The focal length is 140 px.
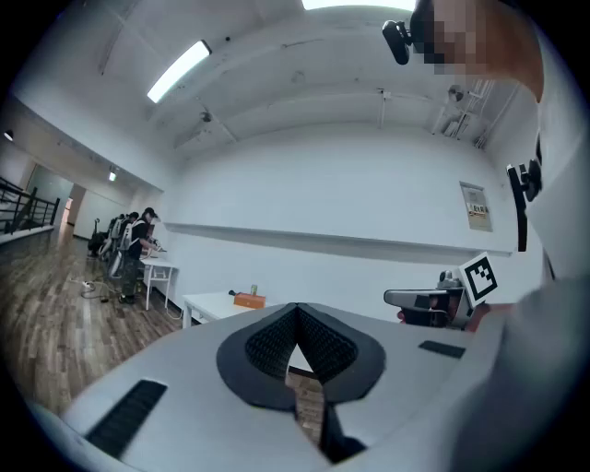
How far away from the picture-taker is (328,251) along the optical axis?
52.69 inches

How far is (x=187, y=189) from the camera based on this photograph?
213.6 cm

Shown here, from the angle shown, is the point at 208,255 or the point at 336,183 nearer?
the point at 336,183

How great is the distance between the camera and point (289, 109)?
4.845 feet

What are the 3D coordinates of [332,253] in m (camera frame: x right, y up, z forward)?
(0.351, -0.179, 1.321)

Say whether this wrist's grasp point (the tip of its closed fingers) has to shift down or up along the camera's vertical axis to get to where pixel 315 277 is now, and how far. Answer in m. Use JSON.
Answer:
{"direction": "down", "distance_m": 0.357}

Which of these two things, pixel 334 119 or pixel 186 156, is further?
pixel 186 156

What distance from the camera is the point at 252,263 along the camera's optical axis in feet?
5.055

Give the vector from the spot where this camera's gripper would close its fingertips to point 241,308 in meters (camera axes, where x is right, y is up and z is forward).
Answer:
(-0.432, -0.508, 0.851)

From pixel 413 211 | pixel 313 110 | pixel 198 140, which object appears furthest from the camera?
pixel 198 140

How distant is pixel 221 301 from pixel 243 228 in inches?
31.77

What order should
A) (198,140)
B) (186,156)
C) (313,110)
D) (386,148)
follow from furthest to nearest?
1. (186,156)
2. (198,140)
3. (313,110)
4. (386,148)

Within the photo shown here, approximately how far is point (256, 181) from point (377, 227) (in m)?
1.445

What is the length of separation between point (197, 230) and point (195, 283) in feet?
2.749

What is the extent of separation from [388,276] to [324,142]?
165.3 centimetres

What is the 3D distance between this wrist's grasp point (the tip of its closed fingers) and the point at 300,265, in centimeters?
129.1

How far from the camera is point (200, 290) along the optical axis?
1.669 meters

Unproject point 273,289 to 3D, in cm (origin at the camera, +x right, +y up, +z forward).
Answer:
(-23.9, -57.0, 139.2)

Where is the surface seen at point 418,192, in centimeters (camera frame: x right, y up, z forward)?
(119.5, 42.6, 107.8)

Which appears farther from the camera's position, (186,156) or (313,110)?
(186,156)

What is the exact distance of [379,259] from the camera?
3.876ft

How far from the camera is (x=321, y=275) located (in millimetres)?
1297

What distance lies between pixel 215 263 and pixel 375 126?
2.783 metres

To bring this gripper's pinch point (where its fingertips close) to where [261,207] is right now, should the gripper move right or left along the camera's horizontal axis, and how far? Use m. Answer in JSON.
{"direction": "left", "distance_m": 0.395}

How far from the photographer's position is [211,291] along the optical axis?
1.609 metres

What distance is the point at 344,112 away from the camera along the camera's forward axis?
139.0 centimetres

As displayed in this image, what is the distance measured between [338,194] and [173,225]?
2864 millimetres
